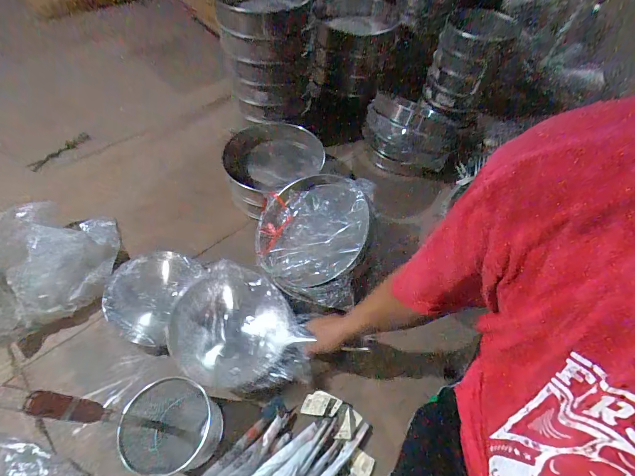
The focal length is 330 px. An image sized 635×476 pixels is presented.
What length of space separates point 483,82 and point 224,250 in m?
1.193

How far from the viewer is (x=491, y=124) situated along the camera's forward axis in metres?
1.249

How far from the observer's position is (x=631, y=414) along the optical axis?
18.3cm

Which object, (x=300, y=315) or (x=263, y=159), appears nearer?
(x=300, y=315)

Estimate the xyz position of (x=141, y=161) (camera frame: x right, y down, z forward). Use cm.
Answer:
(-67.9, -29.3, 125.3)

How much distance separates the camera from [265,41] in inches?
32.54

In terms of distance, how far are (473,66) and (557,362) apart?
139.0 centimetres

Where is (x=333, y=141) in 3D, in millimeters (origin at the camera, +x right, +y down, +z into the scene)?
(58, -359, 1216)

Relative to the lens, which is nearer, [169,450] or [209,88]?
[169,450]

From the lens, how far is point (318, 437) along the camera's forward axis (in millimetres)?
654

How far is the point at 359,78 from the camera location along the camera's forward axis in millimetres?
1069

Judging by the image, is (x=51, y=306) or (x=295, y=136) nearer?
(x=51, y=306)

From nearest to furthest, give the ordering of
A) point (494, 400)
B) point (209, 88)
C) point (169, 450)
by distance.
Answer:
point (494, 400) → point (169, 450) → point (209, 88)

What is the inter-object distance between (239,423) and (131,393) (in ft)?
0.851

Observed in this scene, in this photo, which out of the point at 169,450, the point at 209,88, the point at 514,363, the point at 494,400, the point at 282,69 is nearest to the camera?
the point at 514,363

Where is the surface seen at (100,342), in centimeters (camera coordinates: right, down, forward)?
(-54.1, 26.0, 81.2)

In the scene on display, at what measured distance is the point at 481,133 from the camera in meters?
1.243

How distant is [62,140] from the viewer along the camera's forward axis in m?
1.092

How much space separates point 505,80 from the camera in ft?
4.315

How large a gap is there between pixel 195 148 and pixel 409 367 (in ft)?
3.501

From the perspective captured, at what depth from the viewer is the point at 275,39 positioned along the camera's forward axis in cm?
78.5

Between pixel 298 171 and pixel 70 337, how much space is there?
2.692ft

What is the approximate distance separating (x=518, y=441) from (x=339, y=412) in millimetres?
521
